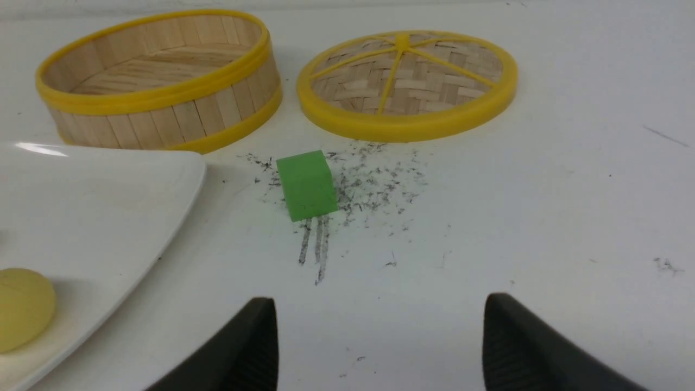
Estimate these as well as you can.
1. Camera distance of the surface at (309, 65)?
53.3 cm.
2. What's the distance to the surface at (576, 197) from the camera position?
34.8 cm.
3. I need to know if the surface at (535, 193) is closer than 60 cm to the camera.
Yes.
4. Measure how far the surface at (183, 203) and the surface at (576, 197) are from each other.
28.3 cm.
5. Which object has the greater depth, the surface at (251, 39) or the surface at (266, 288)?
The surface at (251, 39).
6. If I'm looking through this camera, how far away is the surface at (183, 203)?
36.4 cm.
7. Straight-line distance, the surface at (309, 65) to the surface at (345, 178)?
19.5 cm.
